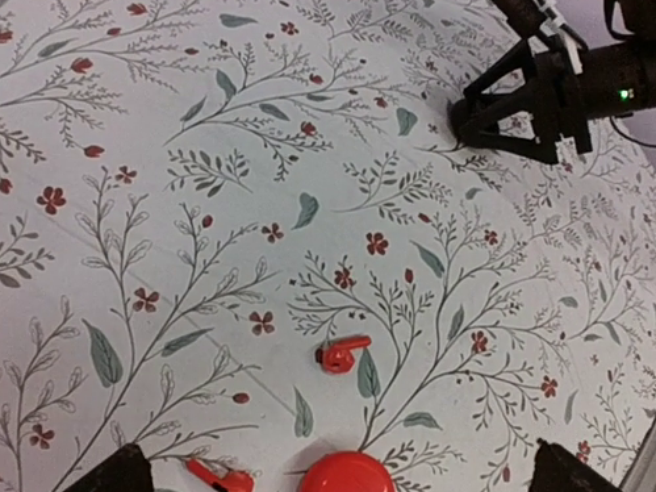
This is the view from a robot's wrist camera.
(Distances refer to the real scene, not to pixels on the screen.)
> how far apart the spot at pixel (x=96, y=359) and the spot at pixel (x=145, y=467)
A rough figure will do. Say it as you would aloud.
one hundred twenty-one millimetres
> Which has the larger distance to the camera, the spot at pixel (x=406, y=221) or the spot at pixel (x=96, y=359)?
the spot at pixel (x=406, y=221)
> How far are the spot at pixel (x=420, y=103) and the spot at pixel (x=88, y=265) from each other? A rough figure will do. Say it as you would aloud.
two hundred eighty-eight millimetres
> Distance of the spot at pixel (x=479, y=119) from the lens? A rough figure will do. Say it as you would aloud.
three hundred twenty-four millimetres
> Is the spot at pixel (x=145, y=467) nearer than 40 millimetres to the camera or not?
nope
